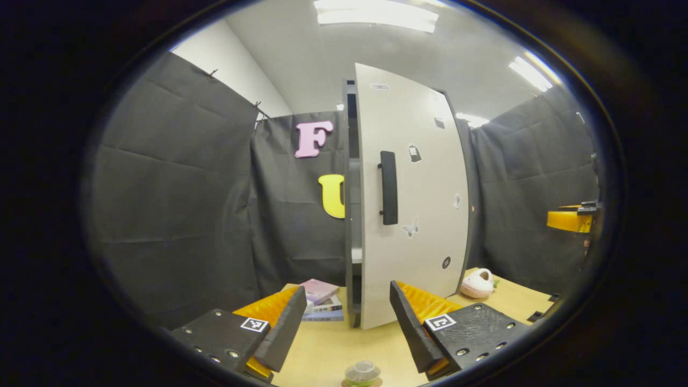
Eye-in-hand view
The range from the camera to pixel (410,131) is 13.2 in.
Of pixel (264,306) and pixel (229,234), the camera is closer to pixel (264,306).
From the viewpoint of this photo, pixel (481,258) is 41.1 in away.
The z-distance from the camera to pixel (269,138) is 50.4 in.
